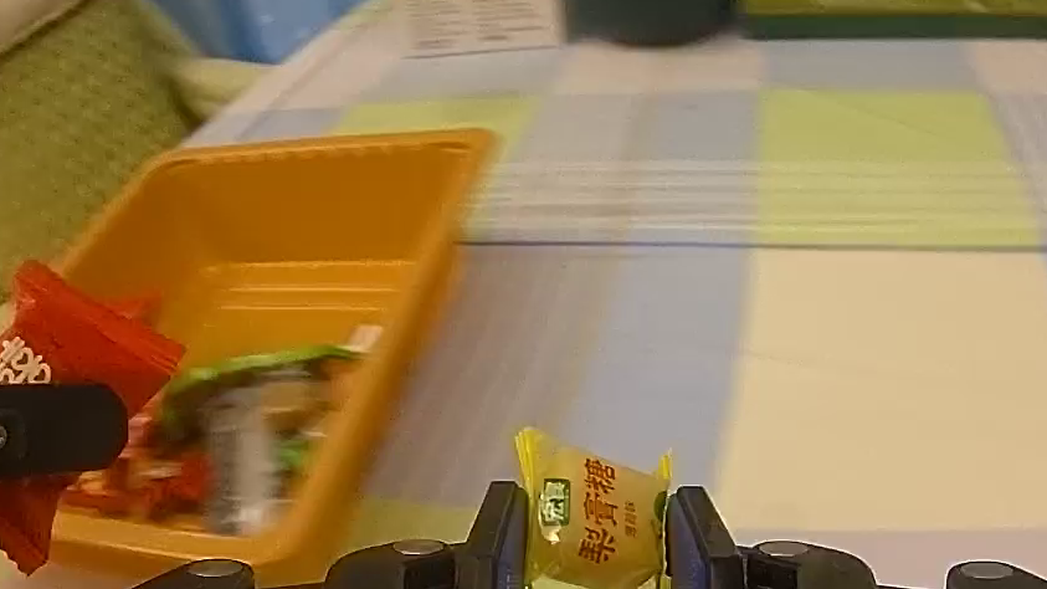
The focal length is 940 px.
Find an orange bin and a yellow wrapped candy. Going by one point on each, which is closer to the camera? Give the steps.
Orange bin: at (302, 221), depth ~ 49.6 cm
Yellow wrapped candy: at (595, 521), depth ~ 14.3 cm
Depths: 14.3 < 49.6
Closer: yellow wrapped candy
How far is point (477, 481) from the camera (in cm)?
36.4
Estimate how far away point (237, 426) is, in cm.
37.0
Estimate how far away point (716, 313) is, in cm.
42.6
